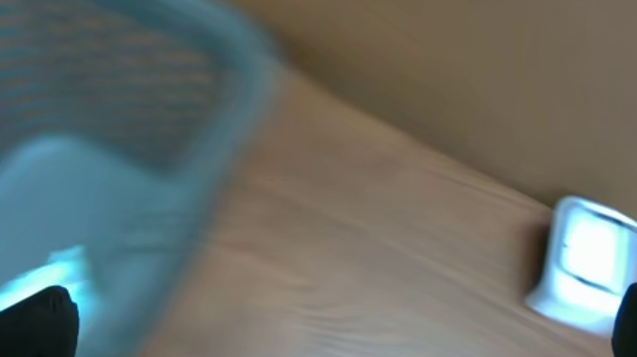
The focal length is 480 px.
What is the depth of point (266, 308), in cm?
49.8
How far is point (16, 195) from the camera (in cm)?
48.2
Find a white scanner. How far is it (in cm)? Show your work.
Pixel: (591, 264)
Edge pixels: (576, 327), (613, 208)
Size in pixels = sqrt((613 - 576)**2 + (327 - 208)**2) = 125 px
True size ~ 14.1 cm
Depth = focal length * true size / size in pixels = 480 * 14.1 / 125 = 54.1 cm
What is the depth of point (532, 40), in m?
0.49
